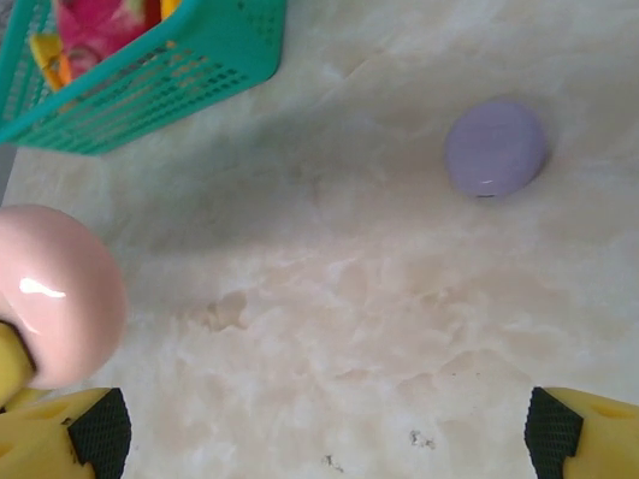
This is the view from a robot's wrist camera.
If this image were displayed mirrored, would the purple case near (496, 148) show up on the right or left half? left
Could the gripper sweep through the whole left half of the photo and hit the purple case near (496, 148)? no
